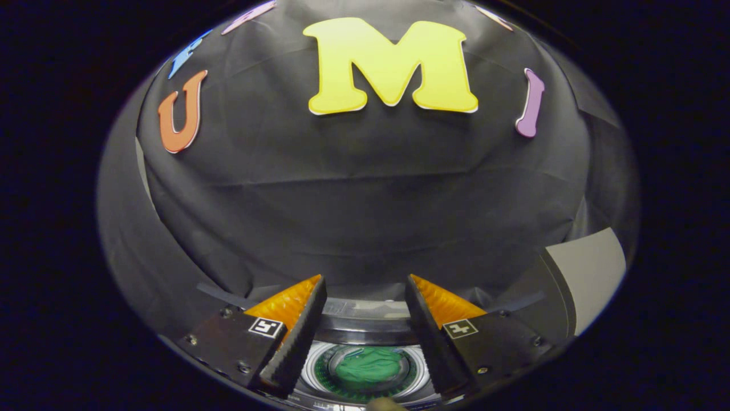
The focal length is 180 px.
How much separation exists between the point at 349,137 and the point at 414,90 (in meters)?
0.182

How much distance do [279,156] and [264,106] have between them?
14.8 cm

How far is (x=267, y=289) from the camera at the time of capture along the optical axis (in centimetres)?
80.2

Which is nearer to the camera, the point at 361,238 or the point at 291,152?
the point at 291,152

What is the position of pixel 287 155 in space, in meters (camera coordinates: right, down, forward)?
(-0.189, -0.136, 0.376)

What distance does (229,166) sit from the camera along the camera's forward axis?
14.88 inches

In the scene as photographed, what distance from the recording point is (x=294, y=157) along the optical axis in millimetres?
380

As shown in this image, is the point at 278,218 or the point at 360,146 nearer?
the point at 360,146

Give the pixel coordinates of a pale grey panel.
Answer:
(590, 274)

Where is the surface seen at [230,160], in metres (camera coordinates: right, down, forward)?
(-0.374, -0.144, 0.367)

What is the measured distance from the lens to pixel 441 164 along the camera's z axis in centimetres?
40.1

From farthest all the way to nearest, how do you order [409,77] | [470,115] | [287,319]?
[470,115]
[409,77]
[287,319]

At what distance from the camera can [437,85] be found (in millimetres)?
278

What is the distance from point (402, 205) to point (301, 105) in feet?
1.206

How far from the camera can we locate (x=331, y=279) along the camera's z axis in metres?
0.699

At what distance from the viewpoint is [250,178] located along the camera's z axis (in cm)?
40.6

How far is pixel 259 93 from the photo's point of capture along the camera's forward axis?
27.2cm

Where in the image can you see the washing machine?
(365, 327)

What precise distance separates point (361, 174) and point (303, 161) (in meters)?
0.139
